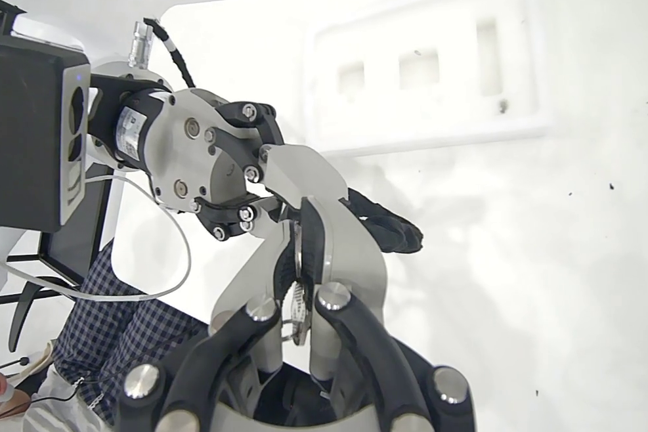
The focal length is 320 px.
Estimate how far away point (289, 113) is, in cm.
51.8
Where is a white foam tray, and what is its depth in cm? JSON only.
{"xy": [422, 77], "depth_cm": 40.7}
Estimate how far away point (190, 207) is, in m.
0.193
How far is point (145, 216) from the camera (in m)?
0.629
